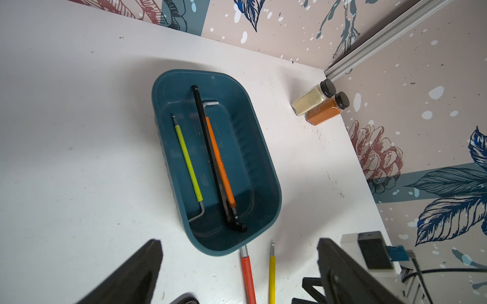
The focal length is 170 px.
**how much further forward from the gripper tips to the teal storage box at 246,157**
0.225 m

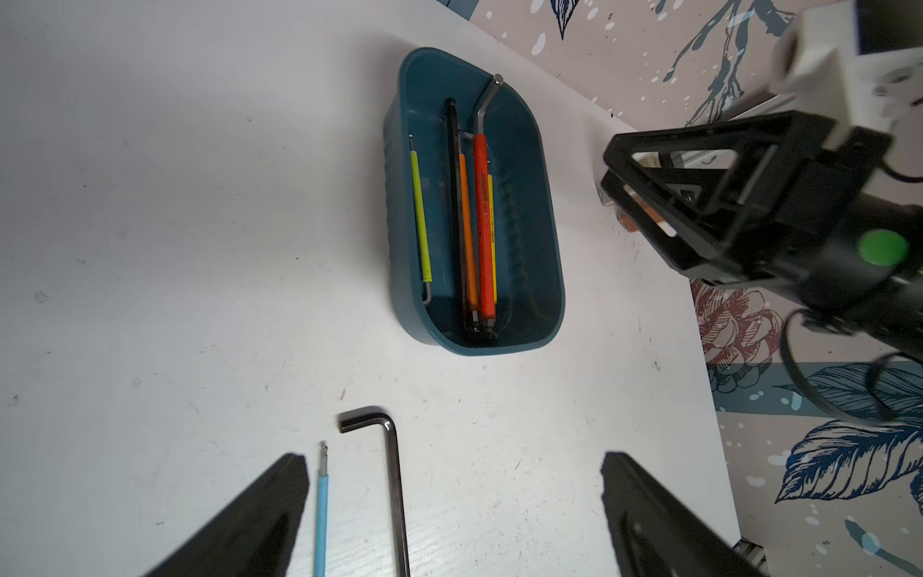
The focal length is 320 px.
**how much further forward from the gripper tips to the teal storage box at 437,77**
0.289 m

